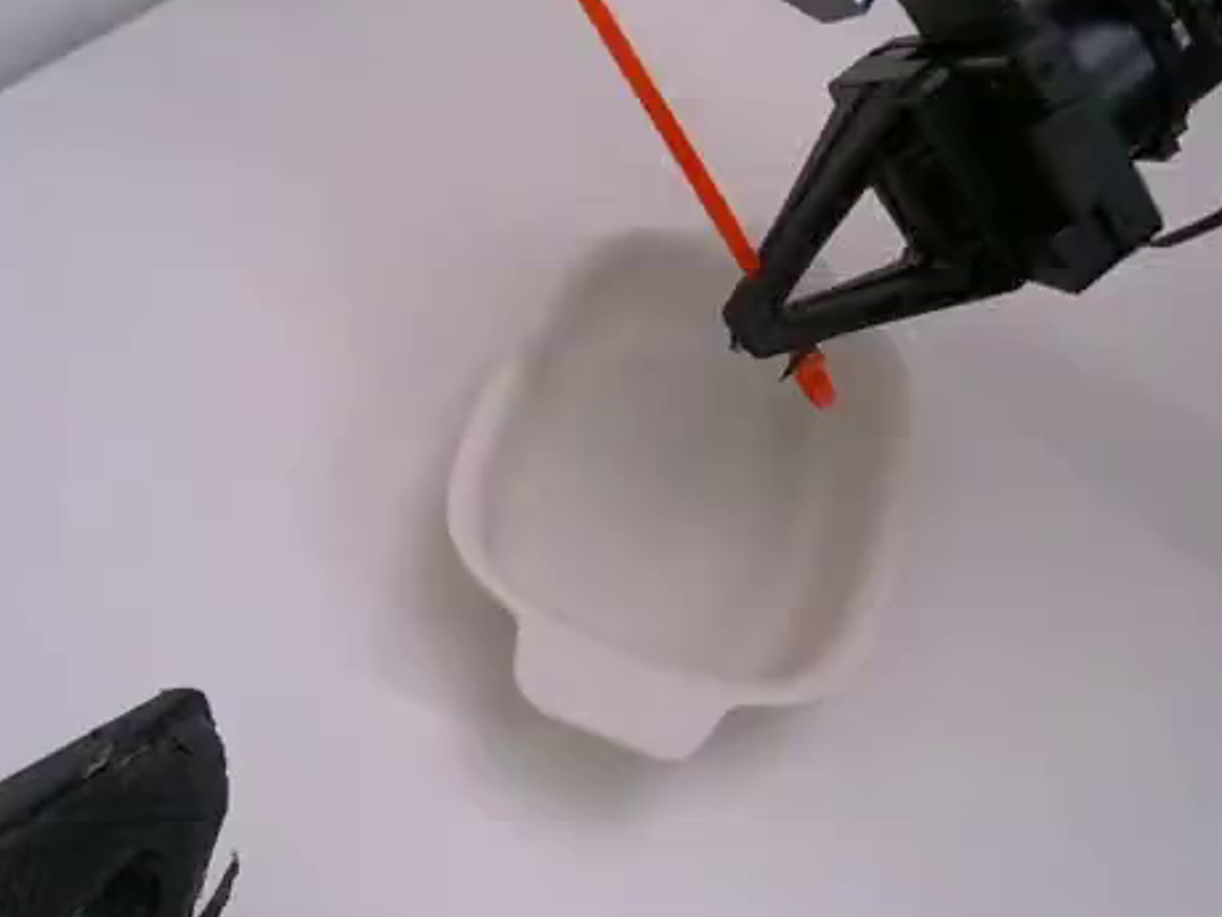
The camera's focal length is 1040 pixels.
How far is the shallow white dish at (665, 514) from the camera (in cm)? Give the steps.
Real size ≈ 14.9 cm
Edge pixels: (482, 397), (876, 612)
Size in pixels = √((876 − 482)² + (612 − 397)²) = 449 px
Depth = focal length × real size / size in pixels = 1040 × 14.9 / 449 = 34.5 cm
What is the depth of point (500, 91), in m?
0.533
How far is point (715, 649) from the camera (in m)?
0.350
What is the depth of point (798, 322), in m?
0.295
